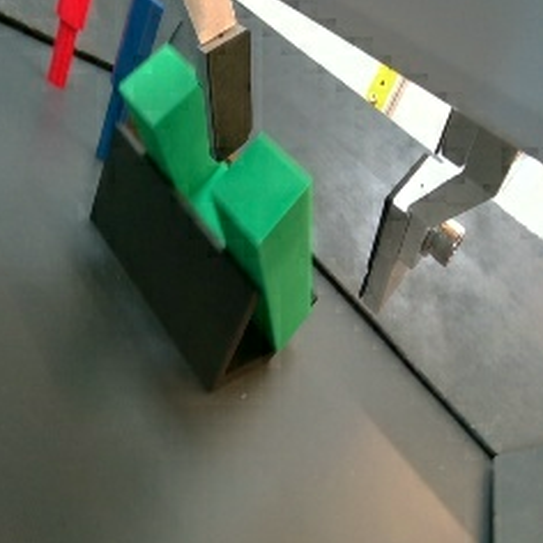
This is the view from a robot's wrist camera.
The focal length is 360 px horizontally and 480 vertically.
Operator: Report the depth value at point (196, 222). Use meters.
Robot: 0.183
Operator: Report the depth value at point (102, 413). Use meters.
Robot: 0.140
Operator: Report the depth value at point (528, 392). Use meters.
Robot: 0.334
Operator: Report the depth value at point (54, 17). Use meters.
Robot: 0.413
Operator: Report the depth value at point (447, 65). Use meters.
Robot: 0.062
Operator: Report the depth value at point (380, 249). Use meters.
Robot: 0.109
